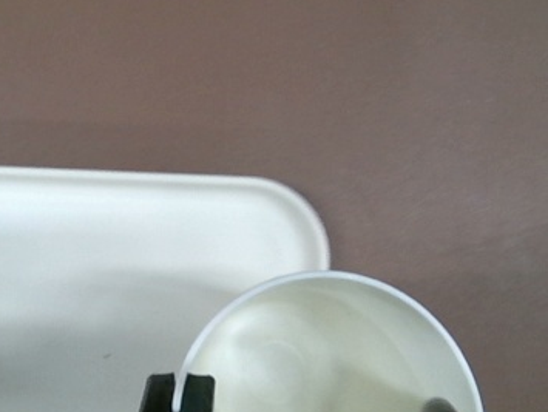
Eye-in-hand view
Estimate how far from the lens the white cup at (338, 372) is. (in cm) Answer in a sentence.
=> The distance from the camera to the white cup at (338, 372) is 20.0 centimeters.
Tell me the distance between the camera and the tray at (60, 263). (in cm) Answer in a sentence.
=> Seen from the camera, the tray at (60, 263) lies at a depth of 24.6 centimeters.
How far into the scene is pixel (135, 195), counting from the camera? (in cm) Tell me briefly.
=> The distance from the camera to pixel (135, 195) is 25.0 centimeters.
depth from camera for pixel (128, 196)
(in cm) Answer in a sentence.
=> As far as I can tell, pixel (128, 196) is 24.9 centimeters from the camera.
